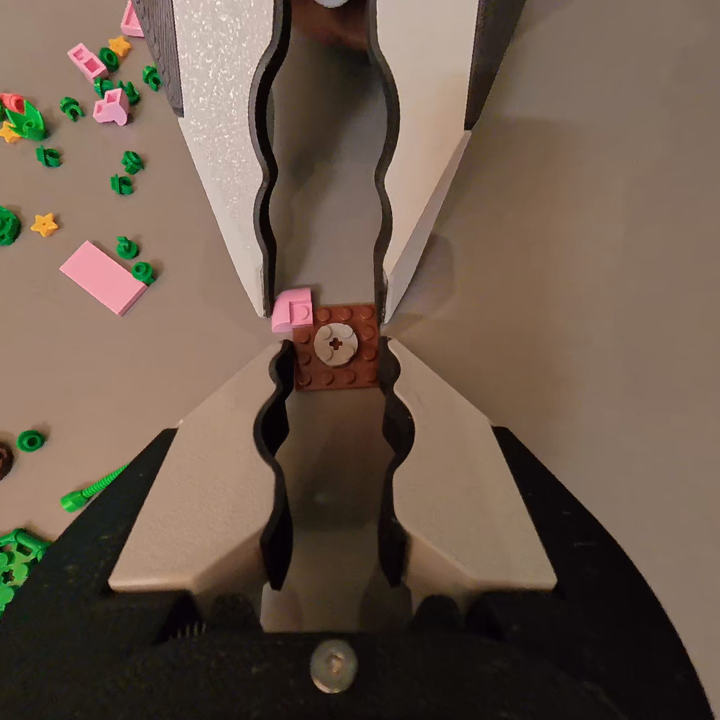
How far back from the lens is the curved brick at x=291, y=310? roughly 153 millimetres
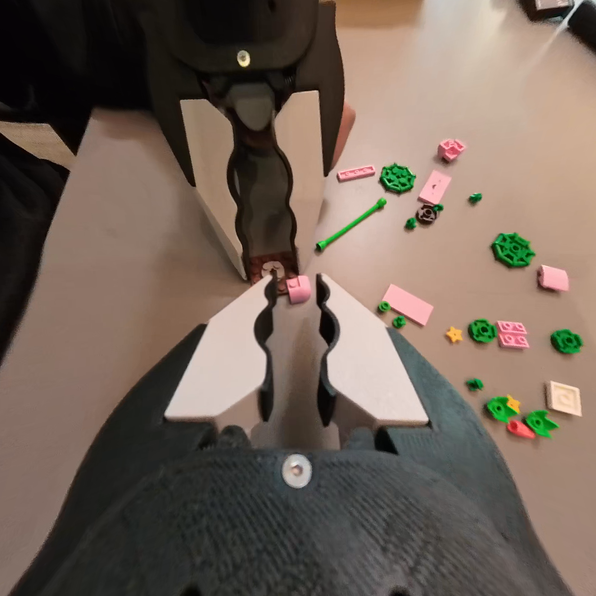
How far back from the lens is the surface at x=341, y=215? roughly 199 millimetres
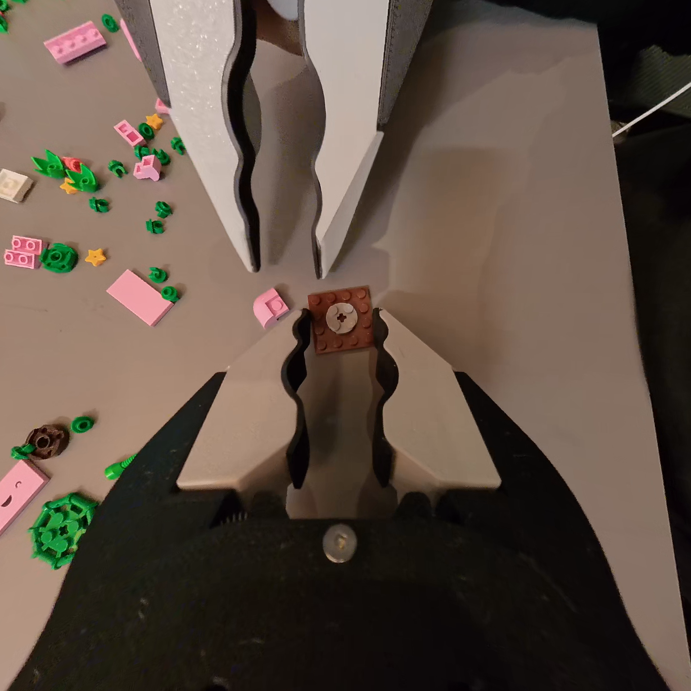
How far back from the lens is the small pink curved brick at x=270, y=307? roughly 148 millimetres
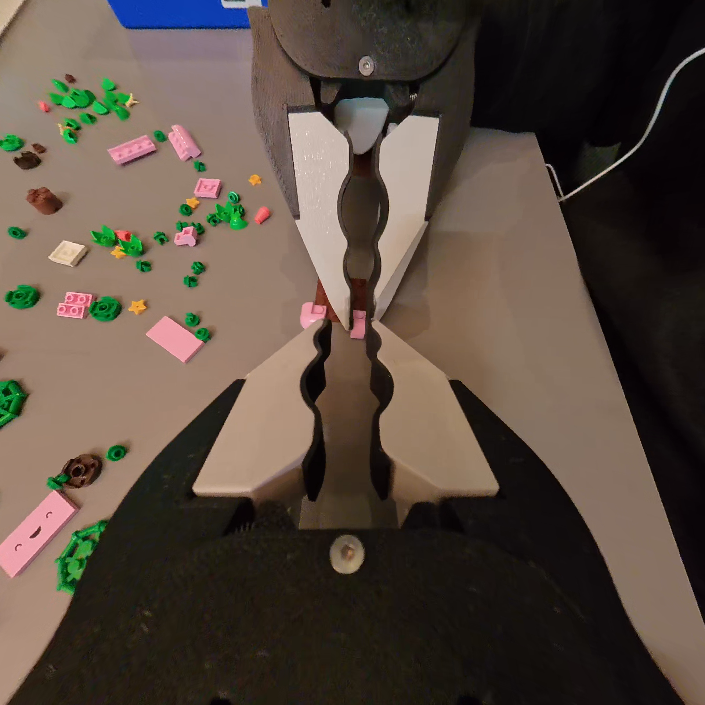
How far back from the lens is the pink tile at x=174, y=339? roughly 177 millimetres
